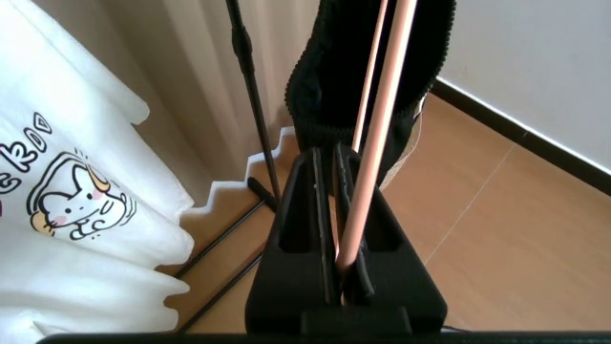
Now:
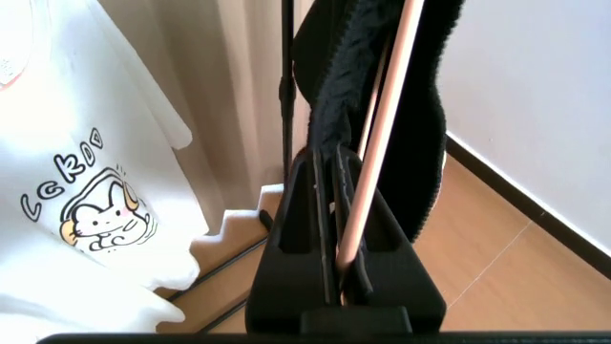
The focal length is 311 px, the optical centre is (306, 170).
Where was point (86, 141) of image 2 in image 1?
[30, 127]
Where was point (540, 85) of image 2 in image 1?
[510, 0]
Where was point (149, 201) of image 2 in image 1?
[120, 180]
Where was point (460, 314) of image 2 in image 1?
[454, 243]
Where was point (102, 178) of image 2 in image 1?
[60, 163]
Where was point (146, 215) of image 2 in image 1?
[121, 194]
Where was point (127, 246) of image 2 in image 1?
[110, 228]
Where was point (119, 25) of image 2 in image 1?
out of view
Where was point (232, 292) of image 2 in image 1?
[235, 261]
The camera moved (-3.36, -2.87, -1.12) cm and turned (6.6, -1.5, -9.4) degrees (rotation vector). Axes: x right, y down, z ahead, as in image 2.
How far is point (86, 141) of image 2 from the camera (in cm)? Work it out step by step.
Match in image 1: (30, 127)
Lens distortion: small
Without the rotation = (30, 127) rotated by (-6.6, 1.5, 9.4) degrees = (56, 121)
Disparity in x = 56 - 86 = -30 px
Pixels from centre = 56 - 306 = -250 px
Depth = (focal length · move right - pixels from centre · move ahead) / disparity = (311 · (-3.36) - (-250) · (-1.12)) / (-30) = (-1044.96 - 280) / (-30) = -1324.96 / (-30) = 44.2 cm
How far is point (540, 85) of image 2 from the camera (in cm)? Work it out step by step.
Match in image 1: (510, 0)
Lens distortion: small
Without the rotation = (510, 0) rotated by (-6.6, 1.5, 9.4) degrees = (533, 76)
Disparity in y = 76 - 85 = -9 px, too small to triangulate
Depth by eye ≈ 104.7 cm
